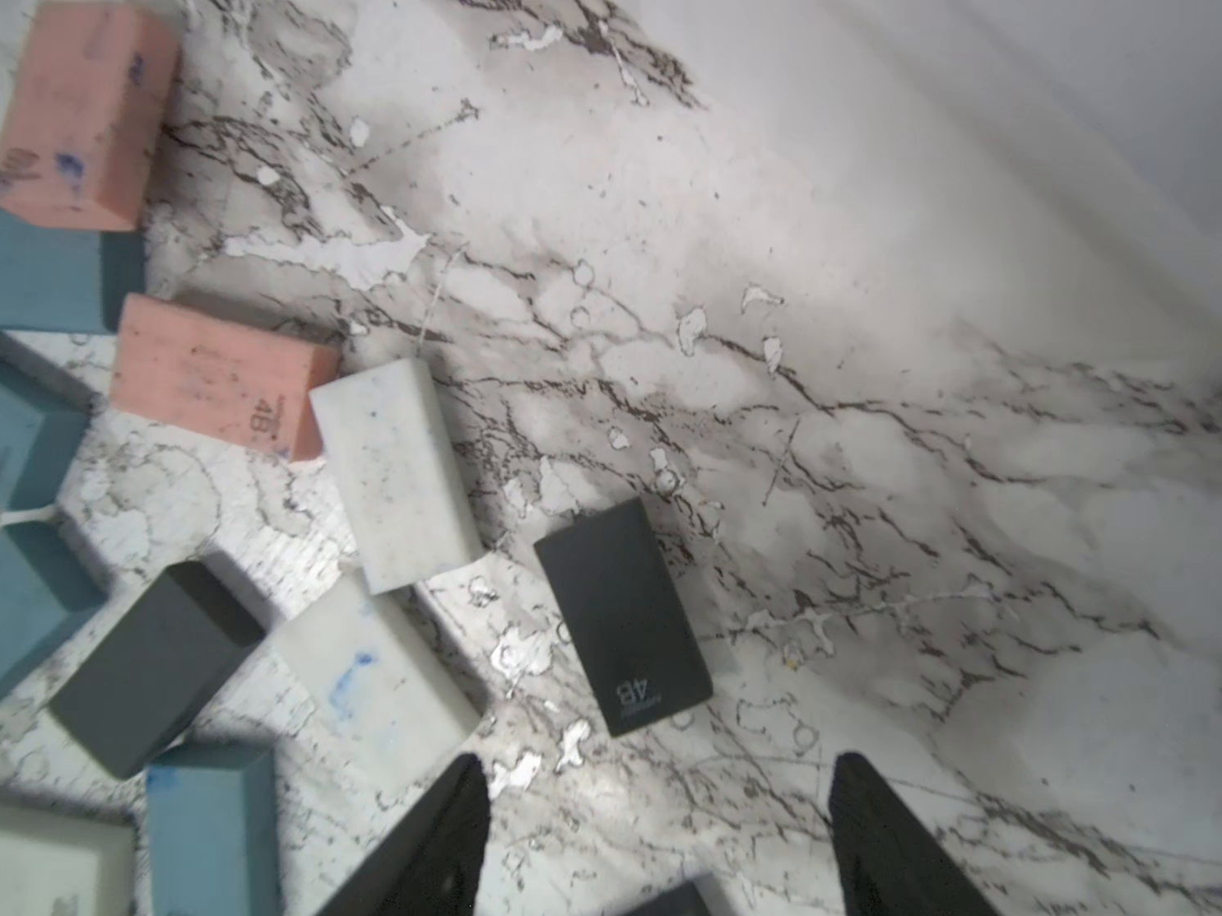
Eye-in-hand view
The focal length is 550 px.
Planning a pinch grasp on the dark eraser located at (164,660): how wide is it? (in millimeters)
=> 26 millimeters
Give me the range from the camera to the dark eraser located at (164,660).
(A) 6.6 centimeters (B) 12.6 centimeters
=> B
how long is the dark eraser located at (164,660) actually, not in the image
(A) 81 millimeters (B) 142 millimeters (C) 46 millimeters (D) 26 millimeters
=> C
